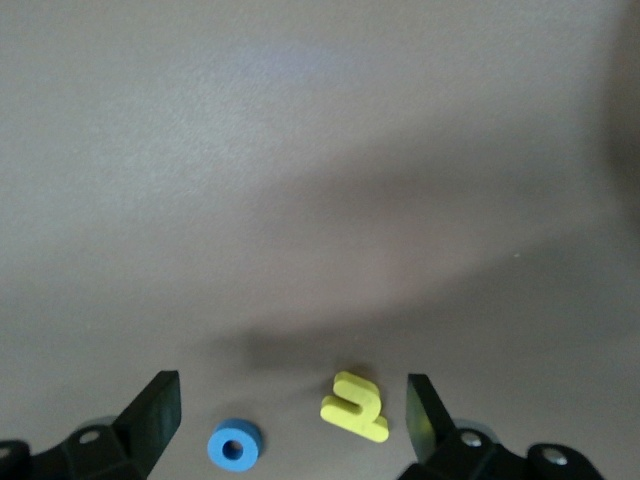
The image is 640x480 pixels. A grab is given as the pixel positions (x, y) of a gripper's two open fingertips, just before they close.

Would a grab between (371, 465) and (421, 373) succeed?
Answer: No

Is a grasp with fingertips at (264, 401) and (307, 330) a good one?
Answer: No

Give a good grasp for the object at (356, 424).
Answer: [[341, 441], [381, 364]]

